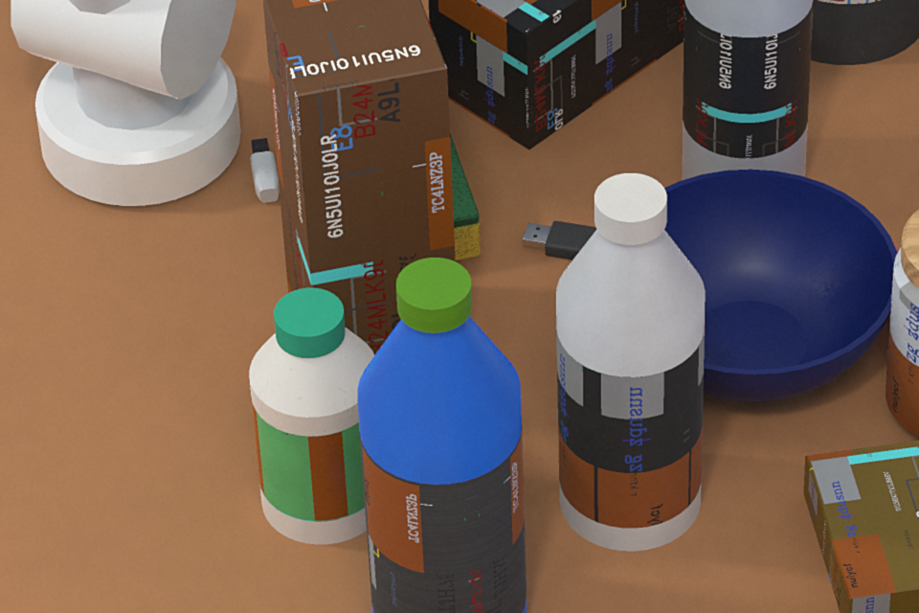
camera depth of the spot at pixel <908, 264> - 1.64 meters
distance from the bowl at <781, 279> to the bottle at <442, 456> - 0.31 meters
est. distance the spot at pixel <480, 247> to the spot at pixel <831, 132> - 0.19 meters
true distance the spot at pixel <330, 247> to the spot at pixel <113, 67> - 0.18 meters
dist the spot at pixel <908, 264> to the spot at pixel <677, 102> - 0.26 meters
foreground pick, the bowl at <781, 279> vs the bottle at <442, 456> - The bottle
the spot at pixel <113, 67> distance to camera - 1.78 meters
